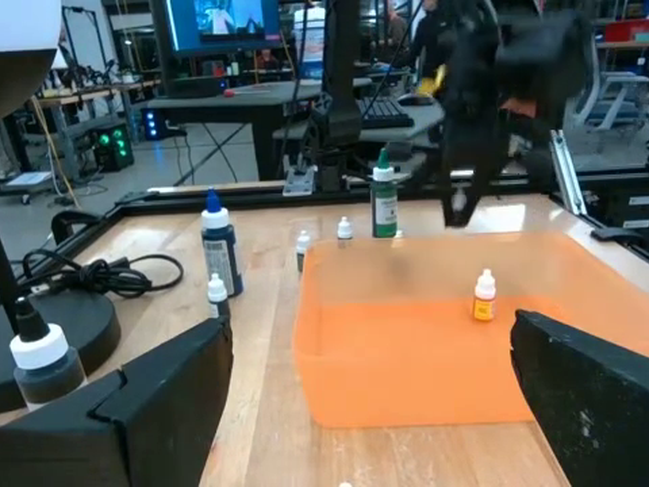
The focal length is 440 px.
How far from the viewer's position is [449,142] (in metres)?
0.43

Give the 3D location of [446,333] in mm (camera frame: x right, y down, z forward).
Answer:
(109, 80, 388)

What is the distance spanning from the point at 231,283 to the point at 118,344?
0.12 m

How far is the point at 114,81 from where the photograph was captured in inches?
145.53

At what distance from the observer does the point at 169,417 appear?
73mm

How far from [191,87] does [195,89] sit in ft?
0.04

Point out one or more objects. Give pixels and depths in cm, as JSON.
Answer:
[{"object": "blue-topped bottle", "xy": [217, 244], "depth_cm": 44.9}, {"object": "green-topped bottle", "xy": [384, 199], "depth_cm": 53.0}]

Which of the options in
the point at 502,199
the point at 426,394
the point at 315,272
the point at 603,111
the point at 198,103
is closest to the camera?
the point at 426,394

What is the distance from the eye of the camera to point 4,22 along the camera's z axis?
10.51 inches

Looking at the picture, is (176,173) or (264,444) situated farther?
(176,173)

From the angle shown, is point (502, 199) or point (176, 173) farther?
point (176, 173)

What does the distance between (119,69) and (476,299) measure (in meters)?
4.29

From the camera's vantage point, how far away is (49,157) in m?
3.65

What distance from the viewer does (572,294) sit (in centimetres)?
39.2

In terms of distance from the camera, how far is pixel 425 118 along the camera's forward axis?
109.3 cm

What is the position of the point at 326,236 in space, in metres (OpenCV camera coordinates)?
(0.003, -0.010, 0.612)

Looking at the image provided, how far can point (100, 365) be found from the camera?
376 millimetres
